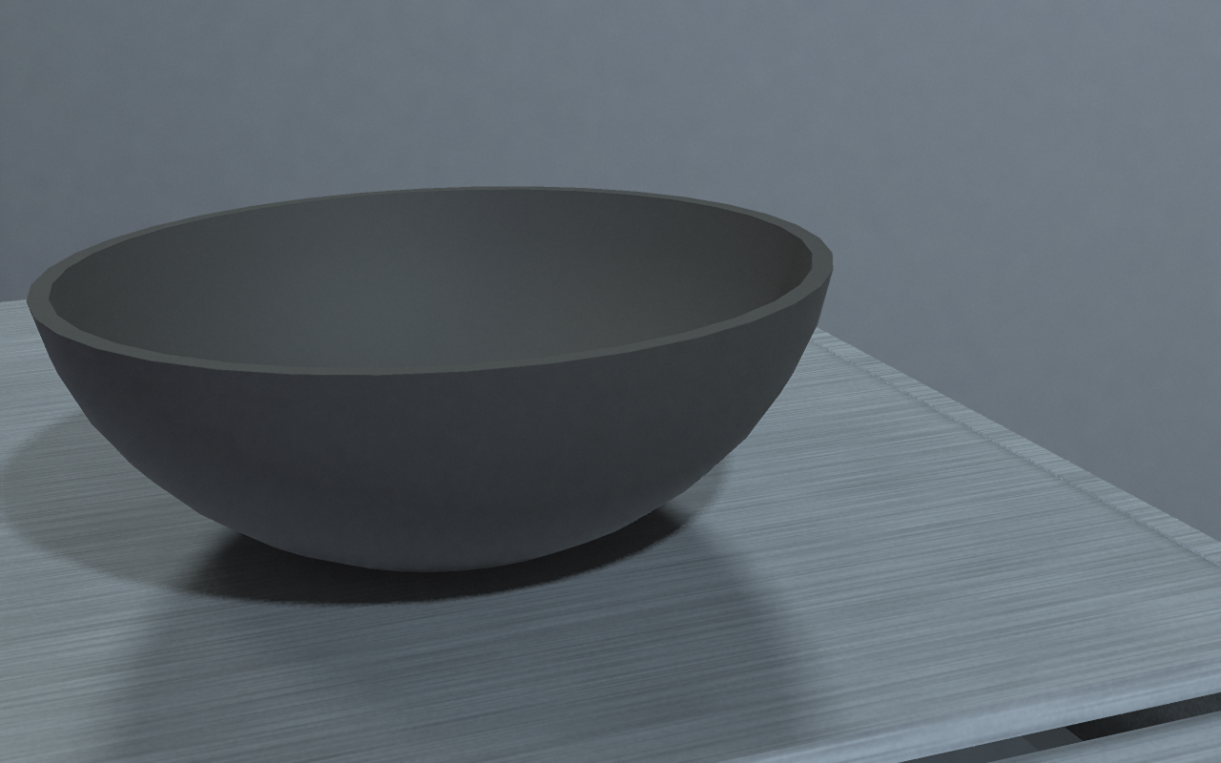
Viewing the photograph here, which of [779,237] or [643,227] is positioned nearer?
[779,237]

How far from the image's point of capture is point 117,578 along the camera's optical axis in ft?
0.830

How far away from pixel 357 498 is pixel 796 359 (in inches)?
2.60

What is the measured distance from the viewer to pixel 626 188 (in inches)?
111.48

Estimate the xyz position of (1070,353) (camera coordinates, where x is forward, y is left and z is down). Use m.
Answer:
(2.595, -0.677, -0.041)

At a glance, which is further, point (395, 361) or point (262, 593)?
point (395, 361)

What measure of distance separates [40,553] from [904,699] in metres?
0.131

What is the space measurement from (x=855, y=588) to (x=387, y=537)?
65mm

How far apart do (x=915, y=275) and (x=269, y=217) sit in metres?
2.416

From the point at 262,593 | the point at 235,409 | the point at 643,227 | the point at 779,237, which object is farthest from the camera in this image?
the point at 643,227

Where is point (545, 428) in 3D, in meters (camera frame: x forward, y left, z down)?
(0.216, 0.008, 0.006)

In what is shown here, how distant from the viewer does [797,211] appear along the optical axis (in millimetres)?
2716

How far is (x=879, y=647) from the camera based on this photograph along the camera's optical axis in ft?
0.740

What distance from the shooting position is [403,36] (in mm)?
2931

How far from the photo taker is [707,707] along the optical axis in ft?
0.692

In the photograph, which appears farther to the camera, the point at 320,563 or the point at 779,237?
the point at 779,237

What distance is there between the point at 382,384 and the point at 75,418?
13.6 centimetres

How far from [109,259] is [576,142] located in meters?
2.593

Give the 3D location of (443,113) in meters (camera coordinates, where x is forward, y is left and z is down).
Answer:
(2.939, 0.279, -0.446)

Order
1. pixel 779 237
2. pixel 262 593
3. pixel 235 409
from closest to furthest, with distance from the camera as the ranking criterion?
pixel 235 409, pixel 262 593, pixel 779 237

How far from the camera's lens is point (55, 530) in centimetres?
27.1

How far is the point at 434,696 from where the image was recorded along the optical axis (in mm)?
215

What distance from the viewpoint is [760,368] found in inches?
9.26
